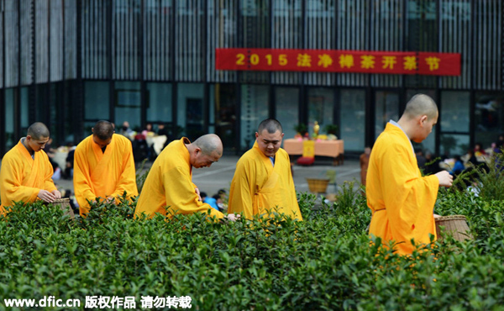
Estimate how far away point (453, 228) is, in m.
10.146
